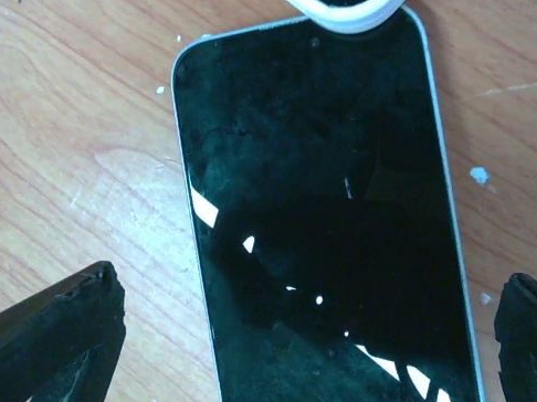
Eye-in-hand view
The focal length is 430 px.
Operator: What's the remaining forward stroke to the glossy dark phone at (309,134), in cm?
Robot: 3.2 centimetres forward.
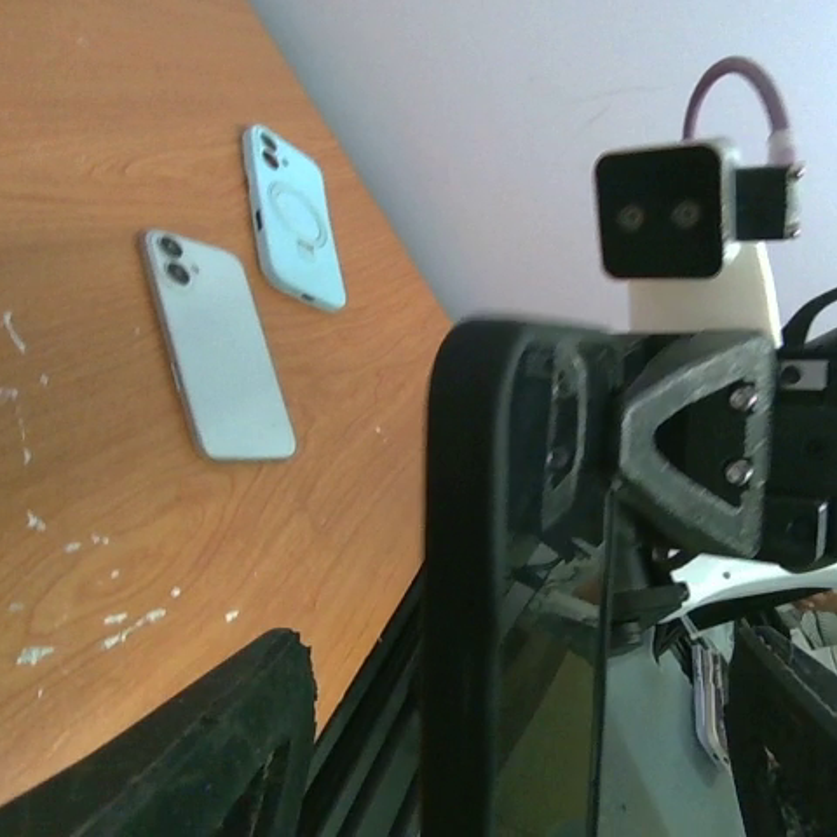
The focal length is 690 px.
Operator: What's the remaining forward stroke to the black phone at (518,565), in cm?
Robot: 0.9 centimetres forward.
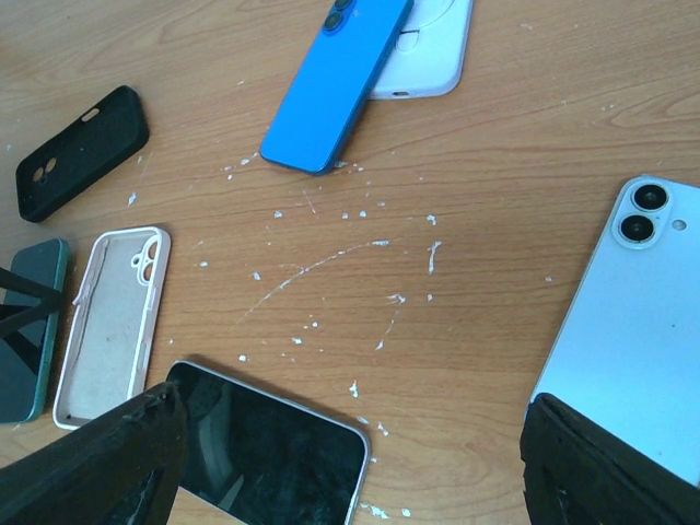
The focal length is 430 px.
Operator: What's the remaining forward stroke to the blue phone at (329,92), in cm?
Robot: 25.0 centimetres forward.
